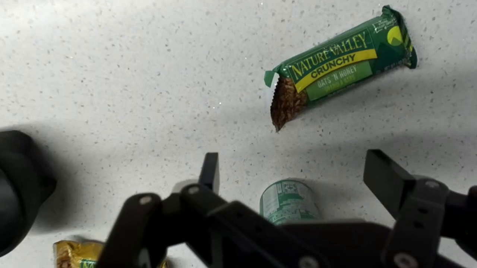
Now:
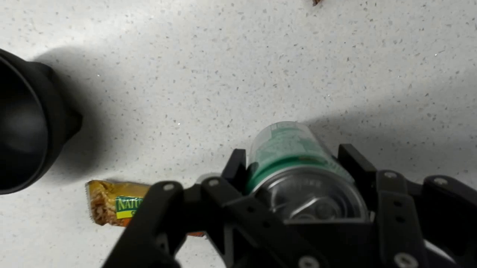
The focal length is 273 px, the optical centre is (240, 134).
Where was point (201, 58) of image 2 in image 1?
[172, 151]
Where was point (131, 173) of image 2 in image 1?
[98, 233]
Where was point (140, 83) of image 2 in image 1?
[114, 162]
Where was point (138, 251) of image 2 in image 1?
on the gripper
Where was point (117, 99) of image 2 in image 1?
[92, 172]
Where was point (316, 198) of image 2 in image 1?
out of view
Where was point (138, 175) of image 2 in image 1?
[104, 236]
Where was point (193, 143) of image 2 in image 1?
hidden
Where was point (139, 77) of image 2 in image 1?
[114, 157]
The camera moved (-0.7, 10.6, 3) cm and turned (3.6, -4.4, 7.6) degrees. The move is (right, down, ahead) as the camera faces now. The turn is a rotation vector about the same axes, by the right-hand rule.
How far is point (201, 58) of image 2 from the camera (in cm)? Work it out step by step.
In image 1: (172, 151)
Lens distortion: small
Corrected for the turn = (172, 151) rotated by (-3.6, 4.4, -7.6) degrees = (197, 175)
Shift in y = 175 − 58 = 117 px
Pixels from centre = 175 − 134 = 41 px
Depth = (focal length × move down − pixels from centre × move ahead) ÷ shift = (273 × 10.6 − 41 × 3) ÷ 117 = (2893.8 − 123) ÷ 117 = 2770.8 ÷ 117 = 23.7 cm
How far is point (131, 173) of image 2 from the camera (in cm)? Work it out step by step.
In image 1: (98, 233)
Lens distortion: small
Corrected for the turn = (98, 233) rotated by (-3.6, 4.4, -7.6) degrees = (135, 266)
Shift in y = 266 − 173 = 93 px
Pixels from centre = 266 − 134 = 132 px
Depth = (focal length × move down − pixels from centre × move ahead) ÷ shift = (273 × 10.6 − 132 × 3) ÷ 93 = (2893.8 − 396) ÷ 93 = 2497.8 ÷ 93 = 26.9 cm
